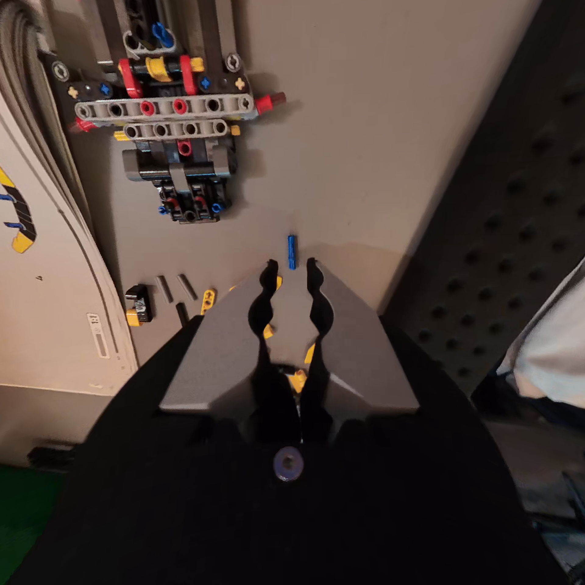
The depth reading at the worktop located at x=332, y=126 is 14.6 cm.
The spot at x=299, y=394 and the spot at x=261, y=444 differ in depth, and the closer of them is the spot at x=261, y=444.
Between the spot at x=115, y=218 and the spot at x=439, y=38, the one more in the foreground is the spot at x=439, y=38.
